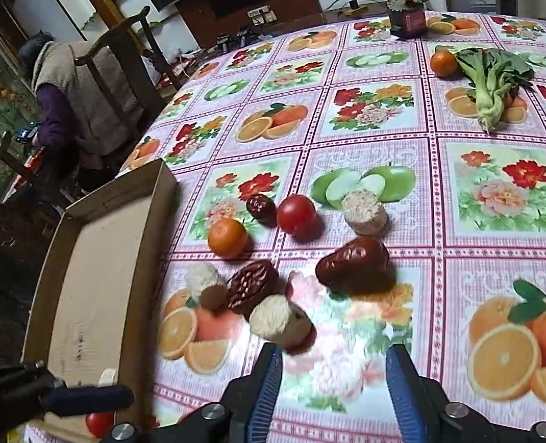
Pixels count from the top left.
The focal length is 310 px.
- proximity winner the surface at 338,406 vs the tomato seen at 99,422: The surface at 338,406
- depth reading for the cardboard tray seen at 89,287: 33 centimetres
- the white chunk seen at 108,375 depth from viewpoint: 21 centimetres
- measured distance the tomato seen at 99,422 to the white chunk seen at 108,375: 4 centimetres
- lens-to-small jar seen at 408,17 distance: 37 centimetres
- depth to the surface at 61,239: 39 centimetres
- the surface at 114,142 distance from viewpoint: 131 centimetres
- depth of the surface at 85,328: 30 centimetres
